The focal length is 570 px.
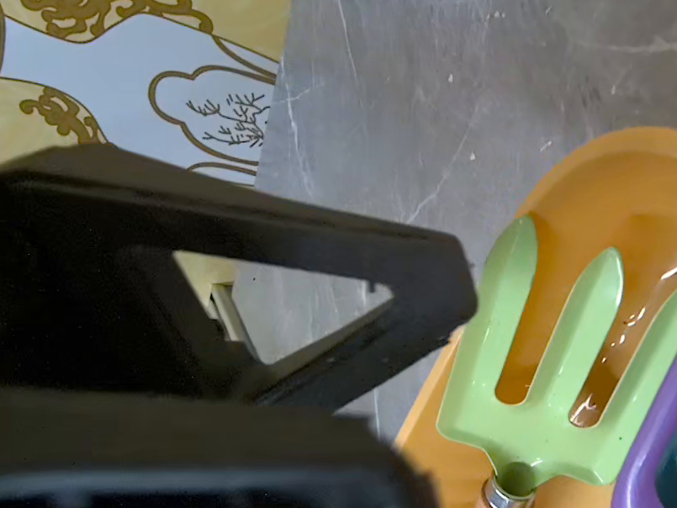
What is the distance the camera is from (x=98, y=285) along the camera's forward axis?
12.4cm

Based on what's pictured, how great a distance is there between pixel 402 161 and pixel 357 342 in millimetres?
261

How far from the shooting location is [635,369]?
16.7 centimetres

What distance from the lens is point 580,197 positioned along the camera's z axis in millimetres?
153

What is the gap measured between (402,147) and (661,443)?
255 millimetres

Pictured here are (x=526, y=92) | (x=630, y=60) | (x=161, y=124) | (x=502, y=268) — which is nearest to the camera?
(x=502, y=268)

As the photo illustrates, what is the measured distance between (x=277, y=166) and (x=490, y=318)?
16.24 inches

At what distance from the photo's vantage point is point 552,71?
0.831 ft

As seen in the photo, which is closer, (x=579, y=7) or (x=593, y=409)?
(x=593, y=409)

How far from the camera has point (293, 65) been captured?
554mm

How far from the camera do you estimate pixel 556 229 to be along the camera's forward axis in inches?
6.31

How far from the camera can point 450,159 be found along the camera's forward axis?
318mm

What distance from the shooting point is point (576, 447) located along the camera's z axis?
18.6 cm

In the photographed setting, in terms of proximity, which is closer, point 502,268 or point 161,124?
point 502,268

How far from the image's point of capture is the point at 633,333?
0.186m

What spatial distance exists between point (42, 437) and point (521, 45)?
10.35 inches

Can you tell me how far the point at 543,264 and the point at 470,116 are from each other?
156 mm

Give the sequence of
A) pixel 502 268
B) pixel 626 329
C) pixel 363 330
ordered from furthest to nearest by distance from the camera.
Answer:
pixel 626 329 > pixel 502 268 > pixel 363 330

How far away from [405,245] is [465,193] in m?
0.209

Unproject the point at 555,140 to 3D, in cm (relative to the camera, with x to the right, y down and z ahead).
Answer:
(9.6, -4.8, 24.5)

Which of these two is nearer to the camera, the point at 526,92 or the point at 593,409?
the point at 593,409

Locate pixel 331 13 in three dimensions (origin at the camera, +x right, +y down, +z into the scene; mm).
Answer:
(3, -168, 486)

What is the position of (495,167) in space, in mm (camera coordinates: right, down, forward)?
(79, -41, 281)
